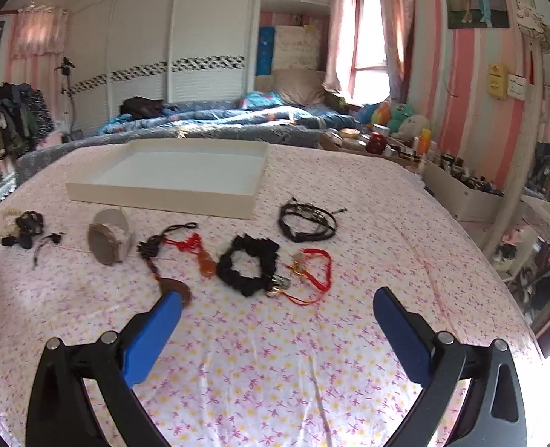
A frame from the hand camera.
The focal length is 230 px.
viewer distance to pixel <178, 59> ... 2.127 m
lens-to-black scrunchie distance ... 0.221 m
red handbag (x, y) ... Not in the image
camera range to the tray located at <170, 195> ... 0.271 m
